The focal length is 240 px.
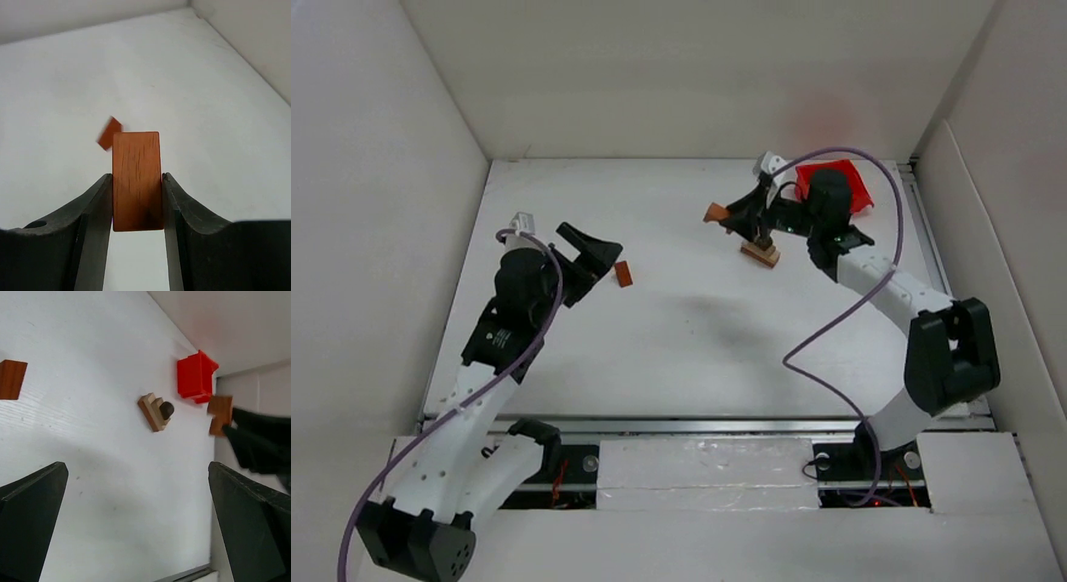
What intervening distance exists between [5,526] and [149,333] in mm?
596

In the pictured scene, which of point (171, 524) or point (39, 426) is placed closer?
point (39, 426)

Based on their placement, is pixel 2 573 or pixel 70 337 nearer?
pixel 2 573

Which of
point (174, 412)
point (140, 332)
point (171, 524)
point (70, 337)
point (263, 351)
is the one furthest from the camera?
point (263, 351)

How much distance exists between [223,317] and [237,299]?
6.5 centimetres

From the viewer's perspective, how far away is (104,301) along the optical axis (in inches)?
19.08

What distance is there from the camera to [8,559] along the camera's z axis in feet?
0.29

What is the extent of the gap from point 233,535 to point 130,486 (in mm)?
406

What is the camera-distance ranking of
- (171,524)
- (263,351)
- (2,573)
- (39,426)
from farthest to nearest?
1. (263,351)
2. (171,524)
3. (39,426)
4. (2,573)

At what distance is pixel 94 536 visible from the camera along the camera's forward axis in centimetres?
42.0

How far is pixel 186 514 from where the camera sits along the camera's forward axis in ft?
2.24

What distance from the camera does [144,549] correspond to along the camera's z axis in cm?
52.3

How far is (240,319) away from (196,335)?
0.13 m

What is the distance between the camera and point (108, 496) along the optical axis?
0.45 m

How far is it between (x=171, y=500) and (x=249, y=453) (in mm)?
336

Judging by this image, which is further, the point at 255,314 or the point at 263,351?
the point at 263,351

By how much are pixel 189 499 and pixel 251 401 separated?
0.47 meters

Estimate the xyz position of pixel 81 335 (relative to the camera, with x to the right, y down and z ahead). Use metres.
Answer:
(-0.116, -0.182, 0.431)

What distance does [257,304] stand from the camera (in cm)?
61.8

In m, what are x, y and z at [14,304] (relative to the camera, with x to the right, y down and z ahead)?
(-0.187, -0.189, 0.340)

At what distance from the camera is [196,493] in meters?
0.74

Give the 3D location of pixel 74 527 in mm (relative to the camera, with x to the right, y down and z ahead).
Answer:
(-117, 151, 390)

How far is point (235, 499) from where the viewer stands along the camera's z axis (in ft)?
0.35
